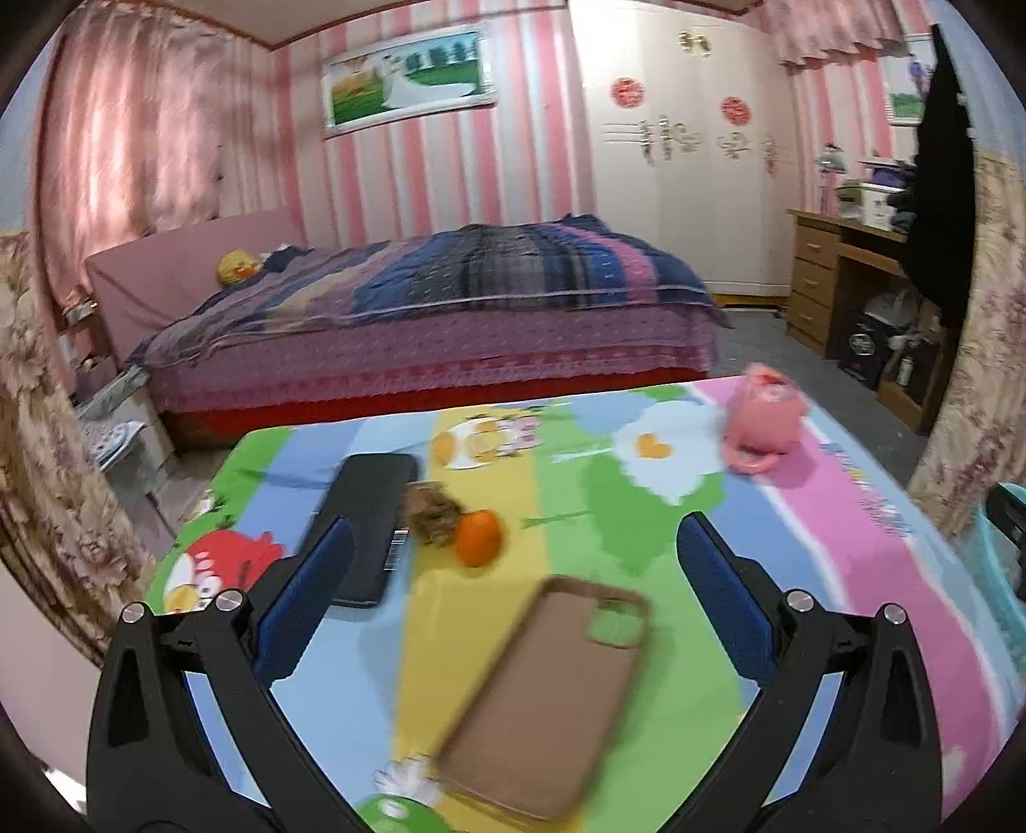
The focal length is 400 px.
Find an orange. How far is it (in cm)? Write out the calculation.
Pixel: (479, 530)
Endpoints: (454, 538), (502, 538)
Size in pixels = 502 − 454 = 48 px
Real size ≈ 3.3 cm
Distance = focal length × real size ÷ size in pixels = 400 × 3.3 ÷ 48 = 27.5 cm
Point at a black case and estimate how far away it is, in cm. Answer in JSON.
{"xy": [369, 490], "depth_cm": 31.0}
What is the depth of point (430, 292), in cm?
102.8
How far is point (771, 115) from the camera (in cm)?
166.9
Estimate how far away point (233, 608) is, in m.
0.058
